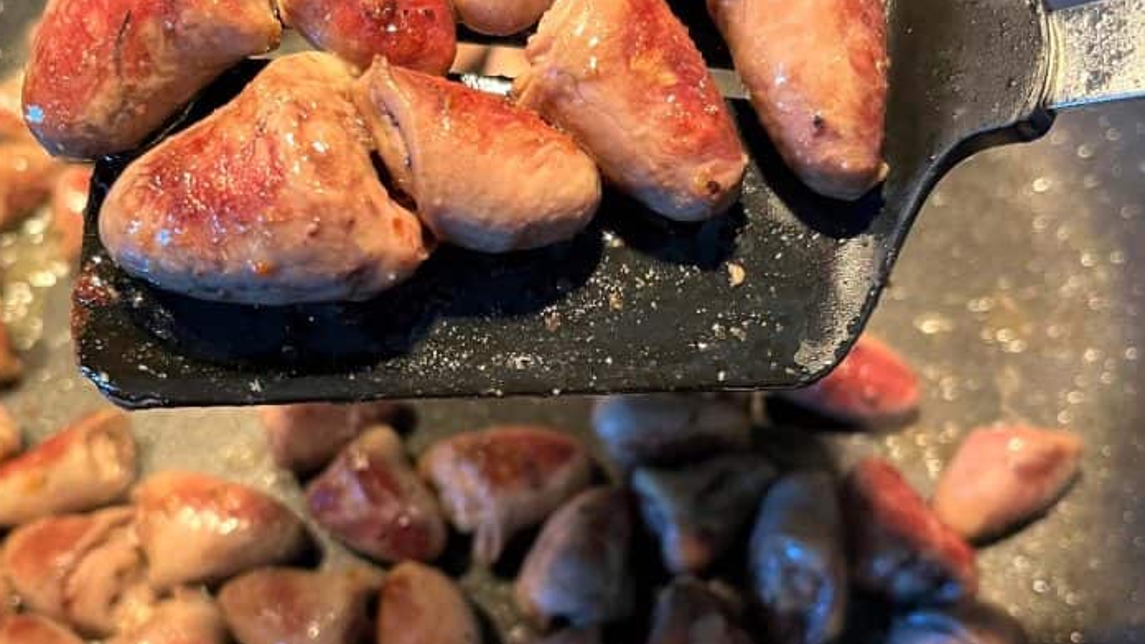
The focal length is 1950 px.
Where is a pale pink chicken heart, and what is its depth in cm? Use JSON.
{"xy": [266, 198], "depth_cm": 22.2}
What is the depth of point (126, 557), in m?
0.306
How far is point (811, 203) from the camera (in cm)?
24.4
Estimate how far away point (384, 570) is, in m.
0.314
